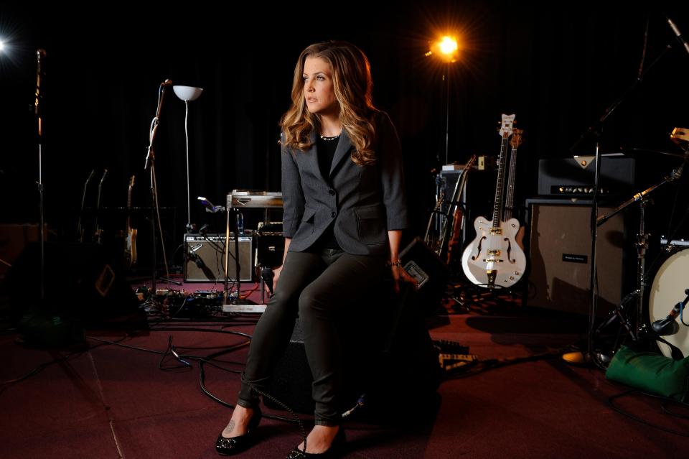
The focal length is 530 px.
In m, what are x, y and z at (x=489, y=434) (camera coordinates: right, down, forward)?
(0.54, 0.76, 1.96)

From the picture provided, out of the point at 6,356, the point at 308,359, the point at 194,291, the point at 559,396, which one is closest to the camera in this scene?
the point at 308,359

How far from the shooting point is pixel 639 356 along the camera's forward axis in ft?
8.25

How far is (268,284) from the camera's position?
350 cm

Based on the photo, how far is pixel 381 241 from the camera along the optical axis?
6.52ft

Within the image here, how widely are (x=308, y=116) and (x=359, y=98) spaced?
212 mm

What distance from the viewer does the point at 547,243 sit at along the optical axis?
389 cm

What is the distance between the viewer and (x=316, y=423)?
1.77 metres

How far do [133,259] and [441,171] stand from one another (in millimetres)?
3446

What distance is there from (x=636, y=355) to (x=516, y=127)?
9.17 ft

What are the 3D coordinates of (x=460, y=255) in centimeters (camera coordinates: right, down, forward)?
(114, 25, 521)

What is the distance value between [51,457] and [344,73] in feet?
5.41

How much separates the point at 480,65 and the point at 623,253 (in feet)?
9.54

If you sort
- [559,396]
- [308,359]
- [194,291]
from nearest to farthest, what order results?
1. [308,359]
2. [559,396]
3. [194,291]

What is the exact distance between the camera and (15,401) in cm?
222

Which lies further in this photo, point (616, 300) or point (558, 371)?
point (616, 300)

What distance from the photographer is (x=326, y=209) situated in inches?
78.5

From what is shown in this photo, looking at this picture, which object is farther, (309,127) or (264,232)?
(264,232)

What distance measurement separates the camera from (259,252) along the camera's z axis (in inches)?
187

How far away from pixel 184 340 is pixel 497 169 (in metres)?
2.99

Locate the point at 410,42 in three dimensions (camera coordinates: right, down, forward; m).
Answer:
(0.77, -2.16, 6.13)

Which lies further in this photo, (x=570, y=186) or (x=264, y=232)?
(x=264, y=232)

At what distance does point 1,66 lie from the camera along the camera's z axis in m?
5.67
